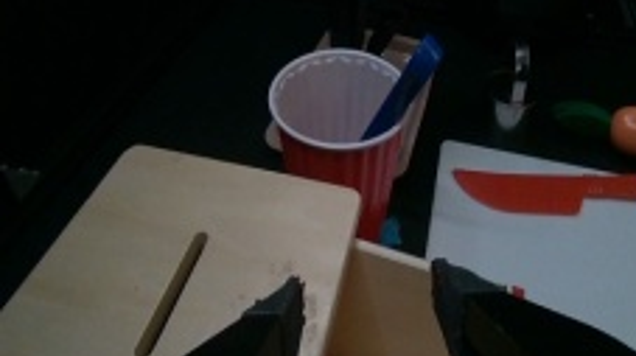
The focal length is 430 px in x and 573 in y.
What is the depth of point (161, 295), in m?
0.189
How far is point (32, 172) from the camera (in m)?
0.380
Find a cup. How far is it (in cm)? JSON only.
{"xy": [323, 102], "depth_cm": 32.3}
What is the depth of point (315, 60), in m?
0.311
